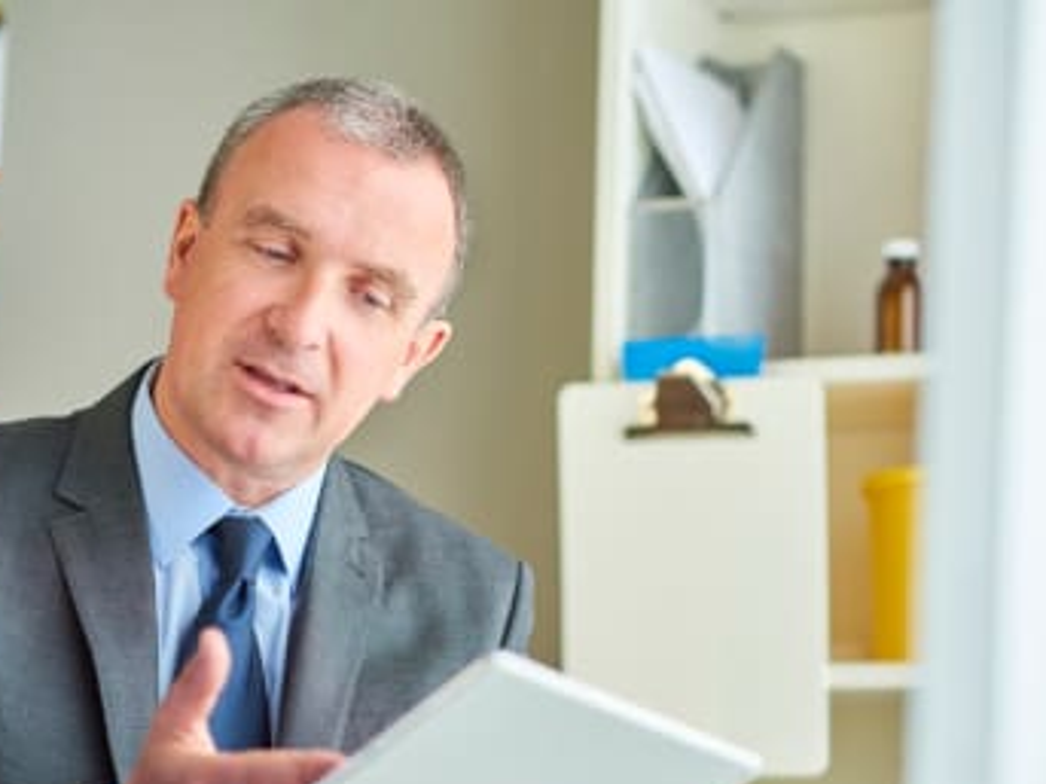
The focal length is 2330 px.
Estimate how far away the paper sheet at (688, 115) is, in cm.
243.4
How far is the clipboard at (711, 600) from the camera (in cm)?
231.8
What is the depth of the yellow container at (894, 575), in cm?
239.3
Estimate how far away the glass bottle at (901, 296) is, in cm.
244.1
